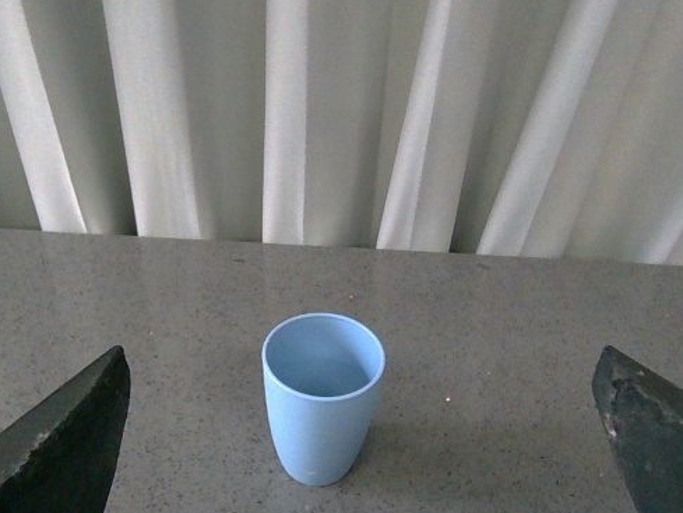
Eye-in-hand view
- What's the depth of the spot at pixel (450, 454) in this frame?
- About 16.6 inches
- Estimate depth: the spot at pixel (496, 115).
- About 23.6 inches
- Out of the spot at pixel (341, 308) and the spot at pixel (358, 253), which is closer in?
- The spot at pixel (341, 308)
- Checking: how far is the spot at pixel (250, 20) from my camera right now?
- About 21.3 inches
- Figure out the depth difference between the spot at pixel (77, 232) and the closer spot at pixel (249, 48)
- About 3.8 inches
